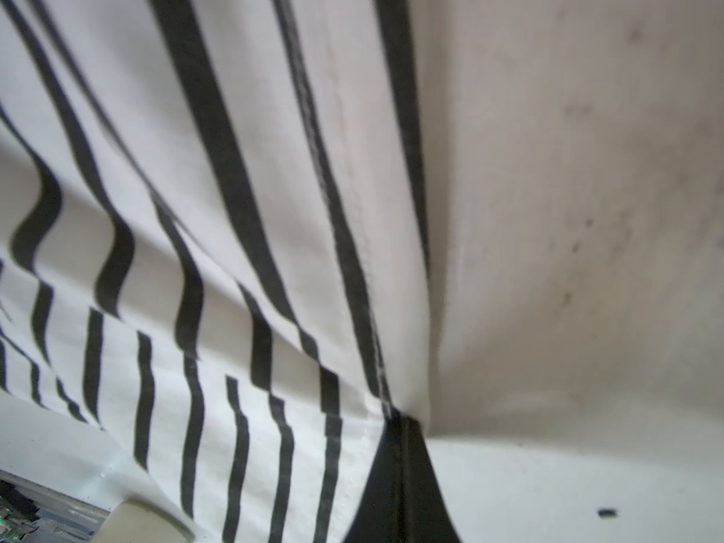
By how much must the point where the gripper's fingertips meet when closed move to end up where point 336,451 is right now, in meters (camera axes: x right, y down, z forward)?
(-0.020, 0.012, 0.020)

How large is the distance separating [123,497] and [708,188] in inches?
14.15

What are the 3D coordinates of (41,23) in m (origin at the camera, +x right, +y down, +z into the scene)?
(-0.058, -0.042, 0.062)

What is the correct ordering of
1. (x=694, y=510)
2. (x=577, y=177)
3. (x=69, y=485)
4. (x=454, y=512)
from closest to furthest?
(x=577, y=177), (x=694, y=510), (x=454, y=512), (x=69, y=485)

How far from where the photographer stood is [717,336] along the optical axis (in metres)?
0.054

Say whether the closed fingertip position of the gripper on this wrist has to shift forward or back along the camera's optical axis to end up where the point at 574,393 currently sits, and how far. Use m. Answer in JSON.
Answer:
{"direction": "back", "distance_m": 0.024}

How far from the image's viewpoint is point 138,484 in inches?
8.85

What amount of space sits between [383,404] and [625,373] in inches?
2.53

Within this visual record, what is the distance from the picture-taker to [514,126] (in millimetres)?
49

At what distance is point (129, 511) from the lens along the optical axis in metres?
0.241

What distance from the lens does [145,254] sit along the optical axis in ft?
0.292

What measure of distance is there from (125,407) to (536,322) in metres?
0.157

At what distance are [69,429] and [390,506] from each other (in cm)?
22.8

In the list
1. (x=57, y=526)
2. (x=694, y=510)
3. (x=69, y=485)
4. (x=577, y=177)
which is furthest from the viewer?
(x=57, y=526)

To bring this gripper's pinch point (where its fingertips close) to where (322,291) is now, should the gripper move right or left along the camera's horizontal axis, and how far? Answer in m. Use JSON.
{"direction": "left", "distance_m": 0.021}

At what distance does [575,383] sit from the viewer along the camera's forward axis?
0.228 feet

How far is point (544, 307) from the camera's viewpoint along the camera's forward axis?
63mm

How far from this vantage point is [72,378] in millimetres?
137

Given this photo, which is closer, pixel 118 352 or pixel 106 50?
pixel 106 50

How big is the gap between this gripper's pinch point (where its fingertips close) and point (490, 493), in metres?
0.041

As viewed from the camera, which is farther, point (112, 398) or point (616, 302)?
point (112, 398)

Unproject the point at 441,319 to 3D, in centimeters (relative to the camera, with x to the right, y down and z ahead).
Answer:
(2.0, 1.1, 7.3)

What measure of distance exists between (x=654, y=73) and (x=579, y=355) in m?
0.053

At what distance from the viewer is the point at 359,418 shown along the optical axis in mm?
103

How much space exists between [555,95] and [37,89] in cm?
10.4

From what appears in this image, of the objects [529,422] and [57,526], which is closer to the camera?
[529,422]

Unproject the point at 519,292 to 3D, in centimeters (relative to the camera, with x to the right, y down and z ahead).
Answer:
(3.4, 0.4, 6.3)
